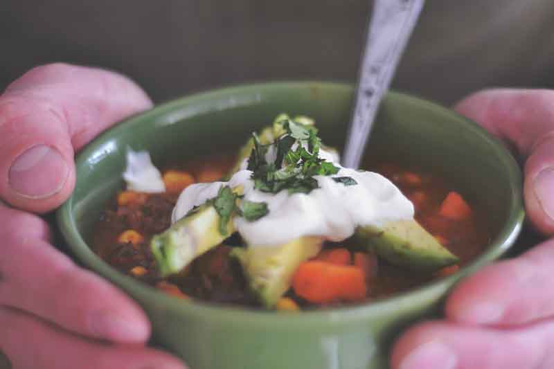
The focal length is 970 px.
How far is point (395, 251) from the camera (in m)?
0.272
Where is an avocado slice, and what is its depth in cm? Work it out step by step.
Position in the image: (406, 246)
Opposite edges: (356, 230), (457, 261)
Size in pixels = √((457 − 356)² + (261 − 230)²) = 106 px
Real size ≈ 3.0 cm
Distance from the camera = focal length × real size ÷ size in pixels = 970 × 3.0 ÷ 106 = 27.5 cm
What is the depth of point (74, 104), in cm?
33.5
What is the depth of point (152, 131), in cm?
33.8
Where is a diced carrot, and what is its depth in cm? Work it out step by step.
Position in the image: (329, 282)
Opposite edges: (293, 279), (365, 285)
Size in pixels = √((365 − 293)² + (285 − 279)²) = 72 px
Real size ≈ 2.0 cm
Distance from the camera = focal length × real size ÷ size in pixels = 970 × 2.0 ÷ 72 = 26.9 cm
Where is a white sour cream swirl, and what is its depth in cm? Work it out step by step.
Position in the image: (309, 208)
Opposite edges: (174, 210), (410, 204)
Size in pixels = √((410 − 174)² + (210 − 204)²) = 236 px
Real size ≈ 6.7 cm
Distance from the camera = focal length × real size ÷ size in pixels = 970 × 6.7 ÷ 236 = 27.5 cm
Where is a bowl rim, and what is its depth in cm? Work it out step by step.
Position in the image: (271, 316)
Opposite edges: (59, 226), (520, 229)
Size in pixels = √((520 − 59)² + (229 − 226)²) = 461 px
Real size ≈ 11.7 cm
Distance from the camera = focal length × real size ÷ size in pixels = 970 × 11.7 ÷ 461 = 24.6 cm
